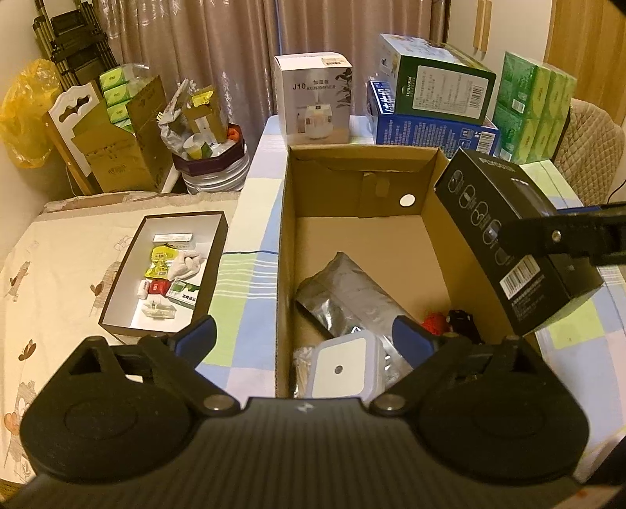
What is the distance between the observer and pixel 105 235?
2.786 feet

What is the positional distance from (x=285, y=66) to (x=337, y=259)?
0.366m

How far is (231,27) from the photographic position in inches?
44.80

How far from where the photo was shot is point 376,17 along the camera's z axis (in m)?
1.071

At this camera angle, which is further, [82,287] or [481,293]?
[82,287]

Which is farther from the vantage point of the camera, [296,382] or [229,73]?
[229,73]

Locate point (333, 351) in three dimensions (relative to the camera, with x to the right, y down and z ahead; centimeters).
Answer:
(2.5, 9.3, 24.8)

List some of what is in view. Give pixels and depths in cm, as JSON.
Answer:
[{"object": "silver foil bag", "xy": [344, 289], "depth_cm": 30.7}, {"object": "shaver box", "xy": [481, 219], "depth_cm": 15.6}, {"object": "white humidifier box", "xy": [313, 102], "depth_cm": 50.5}]

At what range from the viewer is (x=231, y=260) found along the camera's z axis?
0.411 metres

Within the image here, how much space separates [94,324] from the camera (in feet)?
2.051

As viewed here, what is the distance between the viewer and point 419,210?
1.446 feet

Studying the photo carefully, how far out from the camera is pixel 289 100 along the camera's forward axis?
0.495m

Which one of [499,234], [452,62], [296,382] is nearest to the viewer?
[499,234]

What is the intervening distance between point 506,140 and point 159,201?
3.505 ft

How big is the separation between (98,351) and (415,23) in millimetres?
1588

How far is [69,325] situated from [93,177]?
2.210ft

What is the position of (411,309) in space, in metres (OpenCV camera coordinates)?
(0.132, 0.077, 0.343)

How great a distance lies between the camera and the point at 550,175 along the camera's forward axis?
532mm
